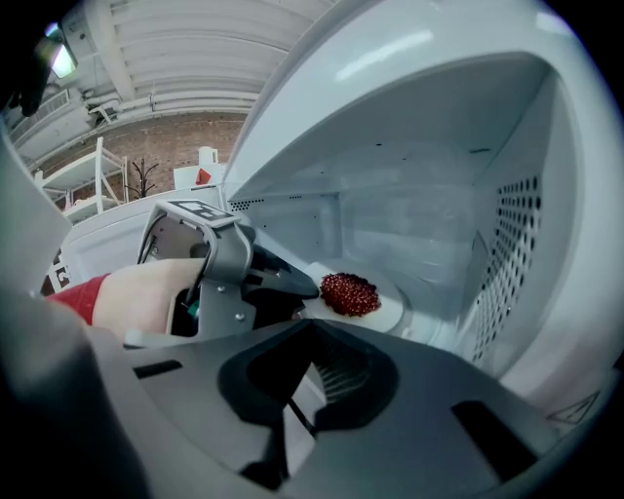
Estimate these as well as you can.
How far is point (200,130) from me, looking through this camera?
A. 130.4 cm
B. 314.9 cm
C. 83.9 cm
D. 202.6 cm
A
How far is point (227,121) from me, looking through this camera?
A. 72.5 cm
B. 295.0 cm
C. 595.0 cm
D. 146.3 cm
D
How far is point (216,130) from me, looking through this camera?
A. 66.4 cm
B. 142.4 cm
B
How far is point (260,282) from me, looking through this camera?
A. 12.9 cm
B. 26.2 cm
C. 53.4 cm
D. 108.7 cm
A
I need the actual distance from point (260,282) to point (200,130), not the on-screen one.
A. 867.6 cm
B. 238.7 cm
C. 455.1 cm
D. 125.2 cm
B
